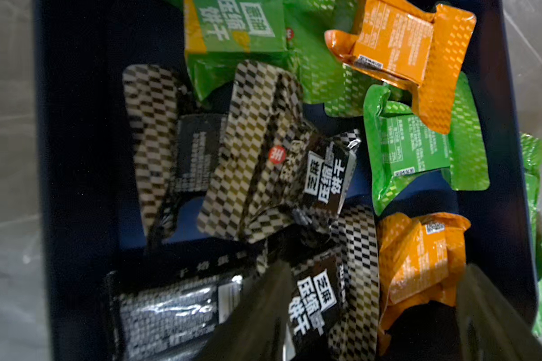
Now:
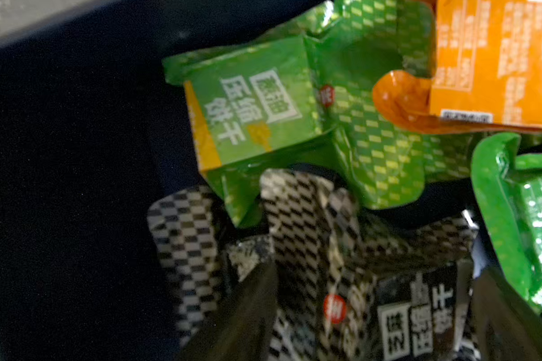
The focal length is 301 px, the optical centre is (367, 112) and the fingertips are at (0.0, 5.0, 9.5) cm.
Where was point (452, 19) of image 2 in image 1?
[372, 11]
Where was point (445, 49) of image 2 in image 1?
[366, 24]
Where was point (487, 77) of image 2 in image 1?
[383, 45]
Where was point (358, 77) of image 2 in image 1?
[307, 31]
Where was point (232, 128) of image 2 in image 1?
[220, 29]
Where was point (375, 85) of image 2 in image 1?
[324, 33]
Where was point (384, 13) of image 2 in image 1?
[327, 3]
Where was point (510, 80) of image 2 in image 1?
[393, 50]
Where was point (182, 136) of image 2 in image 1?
[146, 28]
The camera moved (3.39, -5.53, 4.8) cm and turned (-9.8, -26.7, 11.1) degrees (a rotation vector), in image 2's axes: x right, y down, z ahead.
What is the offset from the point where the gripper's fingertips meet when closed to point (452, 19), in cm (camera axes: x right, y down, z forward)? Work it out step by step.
Same point in image 1: (372, 11)
Lens distortion: small
Without the rotation = (372, 11) rotated by (9.8, 26.7, -11.1) degrees = (500, -81)
Parallax in y = -81 - 19 = -100 px
Pixels from centre = -81 - 112 = -193 px
Depth = (focal length * move down - pixels from centre * move ahead) / parallax = (301 * (-5.53) - (-193) * 4.8) / (-100) = (-1664.53 - (-926.4)) / (-100) = -738.13 / (-100) = 7.4 cm
Right of the camera: about 2.1 cm
Down from the camera: about -2.1 cm
Offset = (right, down, depth) - fingertips = (2.1, -2.1, 7.4) - (0.0, 5.0, 9.5) = (2.1, -7.1, -2.1) cm
Between the fingers? no
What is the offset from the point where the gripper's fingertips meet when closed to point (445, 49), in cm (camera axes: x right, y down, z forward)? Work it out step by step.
Same point in image 1: (366, 24)
Lens distortion: small
Without the rotation = (366, 24) rotated by (9.8, 26.7, -11.1) degrees = (495, -62)
Parallax in y = -62 - 49 = -111 px
Pixels from centre = -62 - 112 = -174 px
Depth = (focal length * move down - pixels from centre * move ahead) / parallax = (301 * (-5.53) - (-174) * 4.8) / (-111) = (-1664.53 - (-835.2)) / (-111) = -829.33 / (-111) = 7.5 cm
Right of the camera: about 1.9 cm
Down from the camera: about -1.4 cm
Offset = (right, down, depth) - fingertips = (1.9, -1.4, 7.5) - (0.0, 5.0, 9.5) = (1.9, -6.4, -2.0) cm
Between the fingers? no
